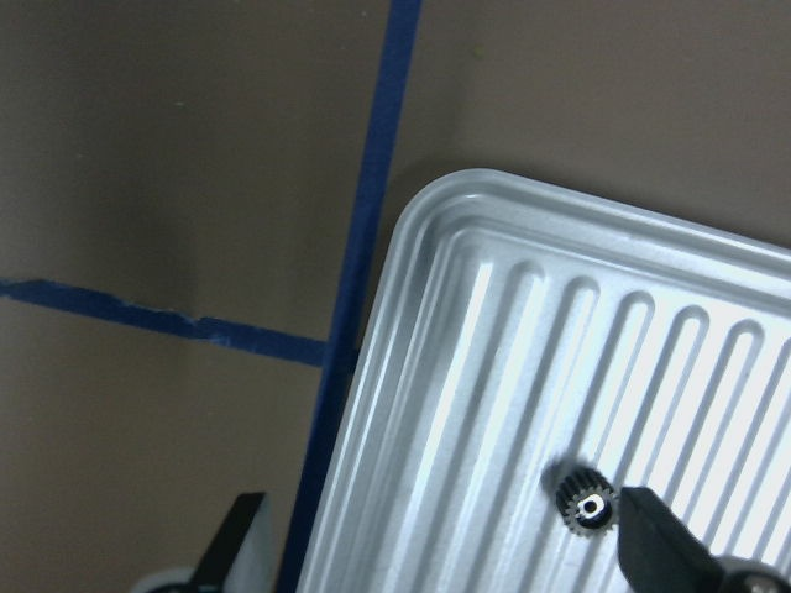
### If the bearing gear were pushed directly toward the centre of the photo, which way would it move in the image, right or left? Return JSON.
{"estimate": "left"}

### Tapping the bearing gear on its right edge sends it which way, toward the centre or away from the centre of the image? Return JSON.
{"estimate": "toward the centre"}

